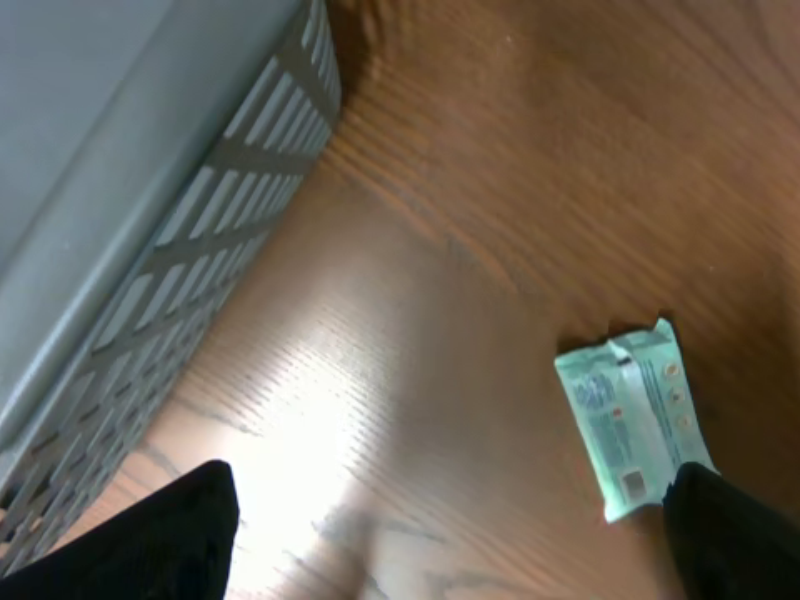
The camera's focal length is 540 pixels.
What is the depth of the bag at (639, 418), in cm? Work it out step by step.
True span ≈ 8.1 cm
Endpoints: (582, 438), (692, 401)
Apparent span = √((692 - 582)² + (438 - 401)²) = 116 px
Depth = focal length · true span / apparent span = 540 · 8.1 / 116 = 37.7 cm
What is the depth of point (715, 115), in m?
0.362
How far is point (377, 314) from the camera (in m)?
0.377
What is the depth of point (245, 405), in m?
0.386
